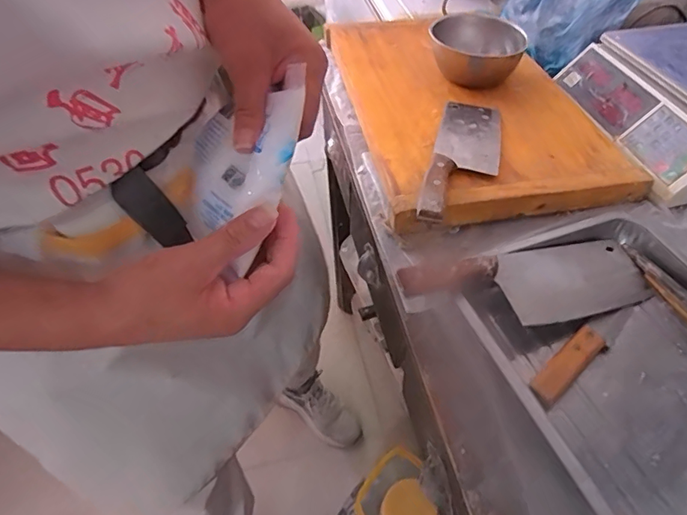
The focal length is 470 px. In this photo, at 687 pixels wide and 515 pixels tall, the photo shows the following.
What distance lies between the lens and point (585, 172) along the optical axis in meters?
0.600

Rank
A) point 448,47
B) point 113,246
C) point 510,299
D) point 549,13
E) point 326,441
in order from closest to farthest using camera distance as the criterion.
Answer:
point 113,246 < point 510,299 < point 448,47 < point 549,13 < point 326,441

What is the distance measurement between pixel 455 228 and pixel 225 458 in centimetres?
48.0

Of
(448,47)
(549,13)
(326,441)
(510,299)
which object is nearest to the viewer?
(510,299)

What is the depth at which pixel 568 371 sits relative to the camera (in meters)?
0.429

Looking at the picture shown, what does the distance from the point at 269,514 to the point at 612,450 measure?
98.7 cm

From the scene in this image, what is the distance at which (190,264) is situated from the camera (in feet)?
1.074

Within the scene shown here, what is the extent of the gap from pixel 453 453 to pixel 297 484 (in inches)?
37.35

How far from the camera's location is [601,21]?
2.536 feet

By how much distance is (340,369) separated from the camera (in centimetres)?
142.3

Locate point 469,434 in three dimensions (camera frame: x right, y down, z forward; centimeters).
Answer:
(11.4, 15.8, 41.1)

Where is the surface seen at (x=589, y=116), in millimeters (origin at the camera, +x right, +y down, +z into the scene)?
(396, -228, 705)

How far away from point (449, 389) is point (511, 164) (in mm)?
347

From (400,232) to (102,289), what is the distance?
34.5 cm

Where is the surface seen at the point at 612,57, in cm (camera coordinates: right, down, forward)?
(44.7, -33.2, 72.0)

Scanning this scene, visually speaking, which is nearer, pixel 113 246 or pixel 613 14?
pixel 113 246

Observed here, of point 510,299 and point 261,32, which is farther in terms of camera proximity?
point 510,299

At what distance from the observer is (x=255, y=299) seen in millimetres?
346

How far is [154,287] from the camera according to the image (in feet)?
1.046

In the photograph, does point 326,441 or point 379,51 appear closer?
point 379,51

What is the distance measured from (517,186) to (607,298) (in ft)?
0.598

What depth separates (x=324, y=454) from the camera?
4.261ft

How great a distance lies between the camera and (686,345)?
466mm
